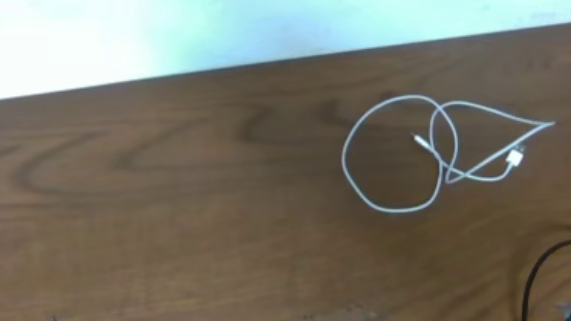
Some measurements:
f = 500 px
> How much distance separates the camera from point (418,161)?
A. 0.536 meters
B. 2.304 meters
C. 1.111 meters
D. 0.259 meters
A
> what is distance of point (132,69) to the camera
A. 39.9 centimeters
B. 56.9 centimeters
B
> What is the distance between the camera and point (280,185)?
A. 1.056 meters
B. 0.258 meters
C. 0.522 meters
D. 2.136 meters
C
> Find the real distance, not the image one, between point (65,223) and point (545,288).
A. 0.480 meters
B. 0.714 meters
A
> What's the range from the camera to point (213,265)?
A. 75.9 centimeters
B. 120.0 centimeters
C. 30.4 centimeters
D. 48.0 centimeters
D
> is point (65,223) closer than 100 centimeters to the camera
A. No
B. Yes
B
